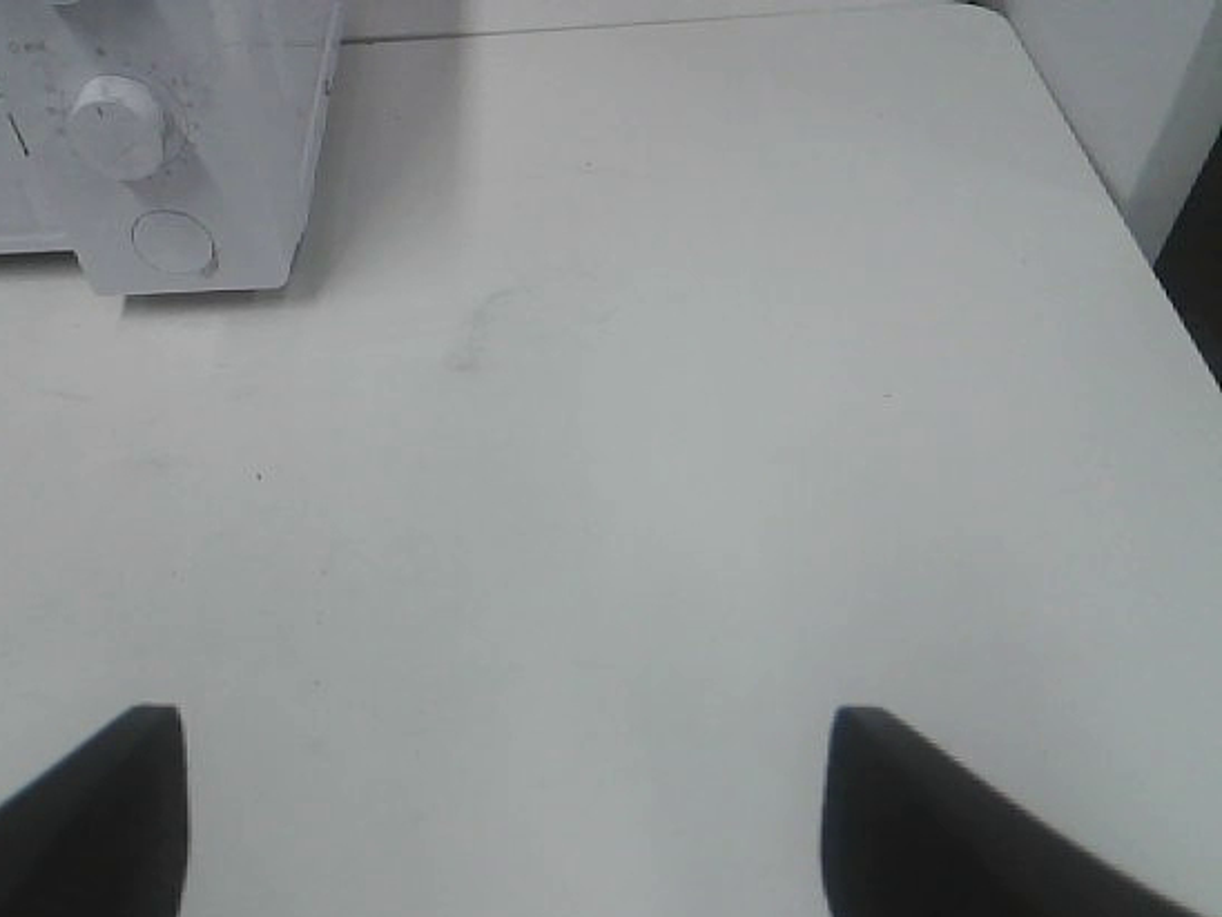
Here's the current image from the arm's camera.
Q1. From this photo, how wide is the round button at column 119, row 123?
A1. 0.039 m

